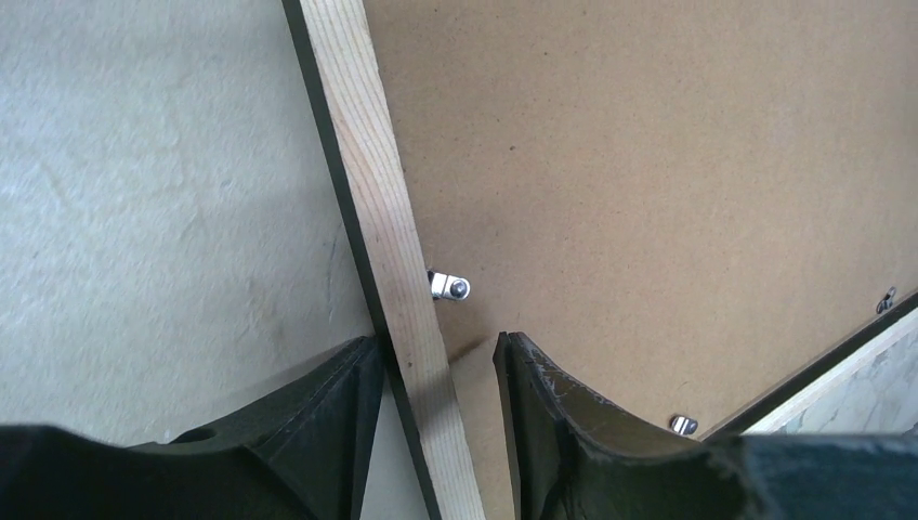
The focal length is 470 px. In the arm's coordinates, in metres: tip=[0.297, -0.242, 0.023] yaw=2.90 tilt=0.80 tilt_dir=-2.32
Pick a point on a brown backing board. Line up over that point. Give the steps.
Brown backing board: at (658, 148)
Where the gripper would land: (439, 341)
Offset right in the picture: about 0.098 m
Offset up in the picture: about 0.065 m
Picture right, in the arm's axes = (cos(yaw), sin(yaw)) = (cos(2.90), sin(2.90)) = (-0.971, 0.239)
Picture up, in the arm's axes = (-sin(yaw), cos(yaw)) = (-0.239, -0.971)
Move = offset right * picture right + offset up * picture up = 0.098 * (-0.971, 0.239) + 0.065 * (-0.239, -0.971) = (-0.111, -0.040) m
New position = tip + move = (0.297, -0.242) + (-0.111, -0.040) = (0.186, -0.282) m
Length of the move = sqrt((-0.111)^2 + (-0.040)^2) = 0.118 m
Already lined up (within 0.02 m)? 0.118 >= 0.02, so no
